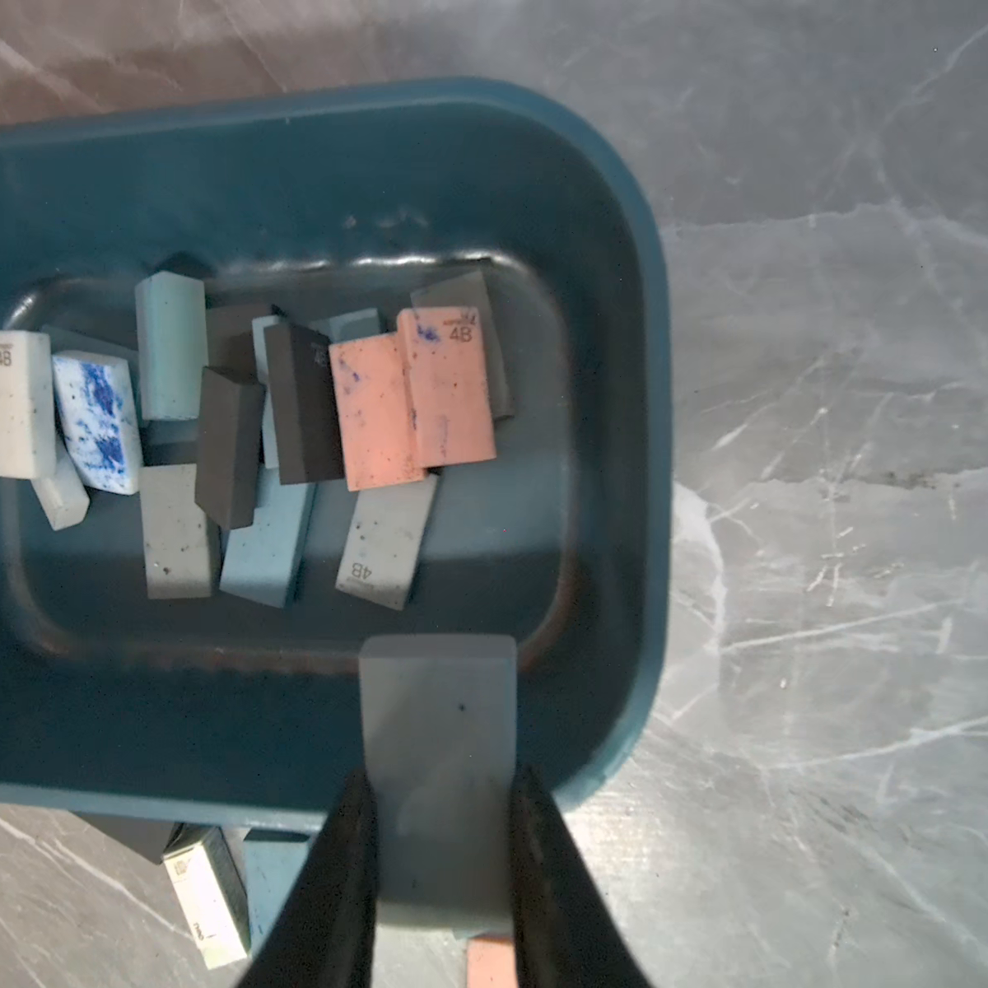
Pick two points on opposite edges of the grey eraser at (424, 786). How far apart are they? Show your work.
Physical size: about 2.2 cm
Endpoints: (371, 786), (512, 786)
Apparent size = 512 - 371 = 141 px
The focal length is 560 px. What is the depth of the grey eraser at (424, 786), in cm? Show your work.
Distance from the camera = focal length * physical size / apparent size = 560 * 2.2 / 141 = 8.7 cm
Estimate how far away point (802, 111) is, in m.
0.174
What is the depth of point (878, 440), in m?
0.174
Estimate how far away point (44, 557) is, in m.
0.213
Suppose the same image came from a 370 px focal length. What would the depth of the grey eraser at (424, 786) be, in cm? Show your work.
Distance from the camera = focal length * physical size / apparent size = 370 * 2.2 / 141 = 5.8 cm
